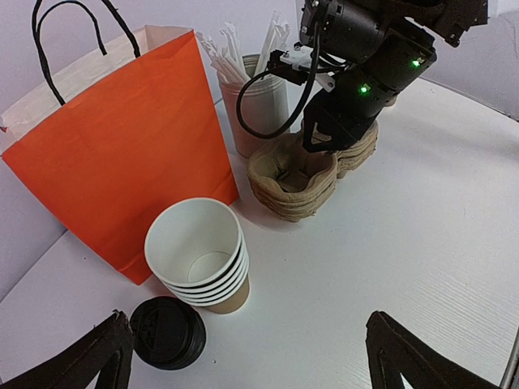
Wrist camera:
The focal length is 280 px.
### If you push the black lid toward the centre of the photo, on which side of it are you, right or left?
left

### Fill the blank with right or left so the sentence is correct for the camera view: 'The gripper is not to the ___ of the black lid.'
left

